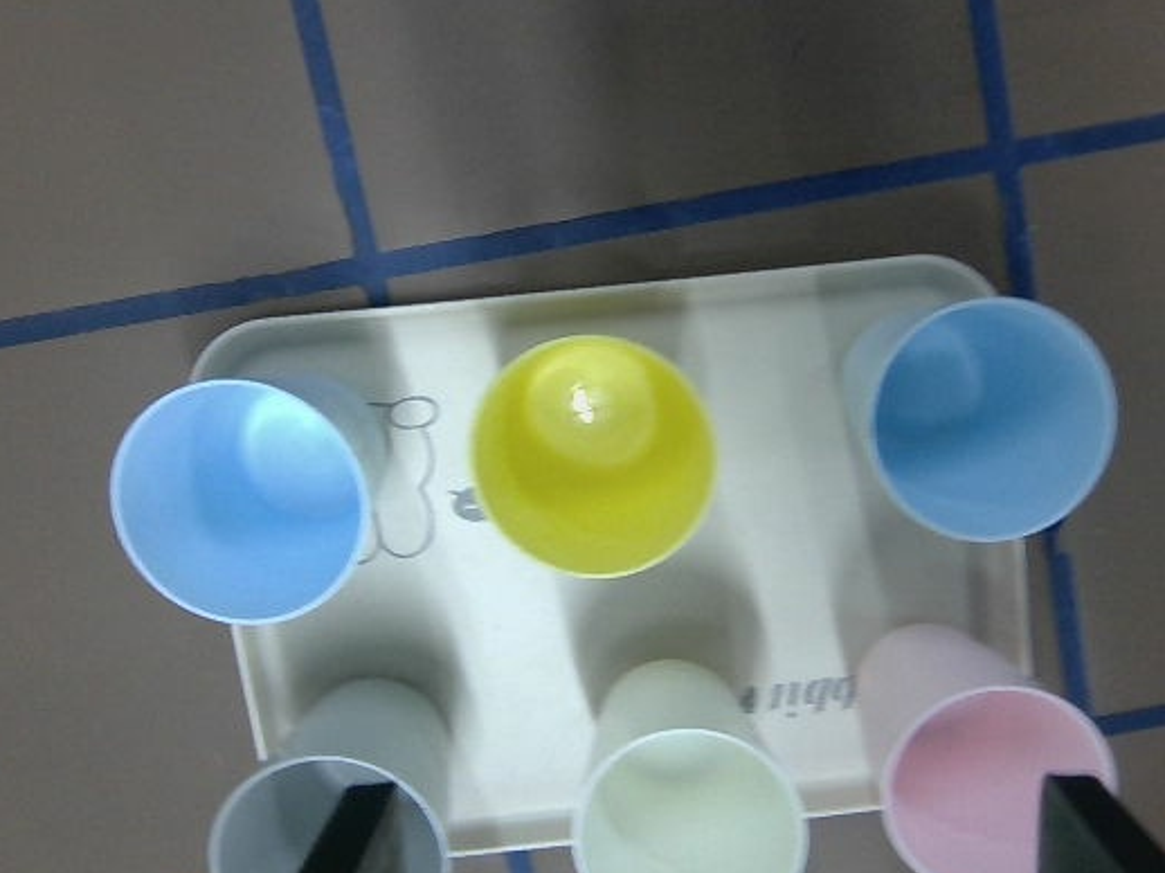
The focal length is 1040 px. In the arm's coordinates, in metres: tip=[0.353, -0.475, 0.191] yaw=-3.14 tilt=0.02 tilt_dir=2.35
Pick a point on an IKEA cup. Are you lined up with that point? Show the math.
IKEA cup: at (965, 739)
Going straight down, the gripper lands at: (669, 559)
Gap right in the image ≈ 0.096 m
Gap up in the image ≈ -0.064 m
Image right, in the arm's axes = (cos(yaw), sin(yaw)) = (cos(-3.14), sin(-3.14)) = (-1.000, -0.002)
Image up, in the arm's axes = (-sin(yaw), cos(yaw)) = (0.002, -1.000)
Move = gap right × image right + gap up × image up = 0.096 × (-1.000, -0.002) + (-0.064) × (0.002, -1.000) = (-0.096, 0.064) m
New position = tip + move = (0.353, -0.475) + (-0.096, 0.064) = (0.257, -0.411) m
Length of the move = √((-0.096)² + 0.064²) = 0.115 m
Lined up (within 0.02 m)? 0.115 ≥ 0.02, so no
